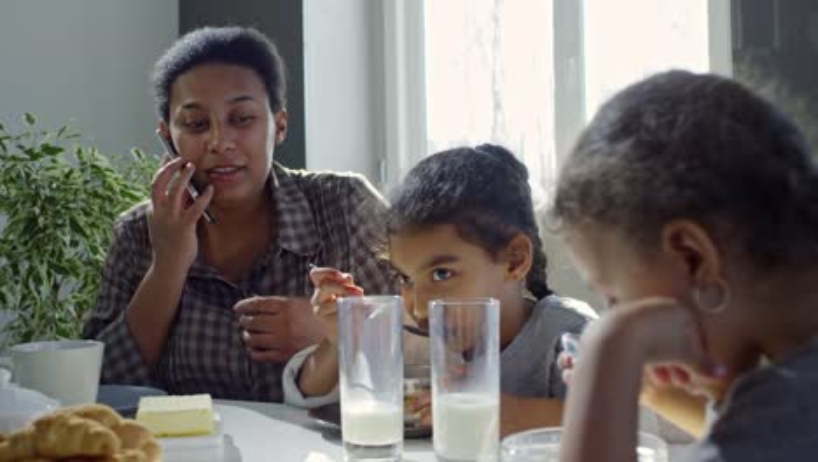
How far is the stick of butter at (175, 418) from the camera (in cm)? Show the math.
Endpoints: (135, 417), (214, 414)
Actual span ~ 7.9 cm
Apparent span = sqrt((214 - 135)**2 + (417 - 414)**2) = 79 px
Focal length ~ 990 px
Depth = focal length * actual span / apparent span = 990 * 7.9 / 79 = 99.0 cm
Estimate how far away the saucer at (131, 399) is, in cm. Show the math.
Endpoints: (98, 389), (167, 394)
Actual span ~ 8.7 cm
Apparent span = sqrt((167 - 98)**2 + (394 - 389)**2) = 69 px
Depth = focal length * actual span / apparent span = 990 * 8.7 / 69 = 124.8 cm
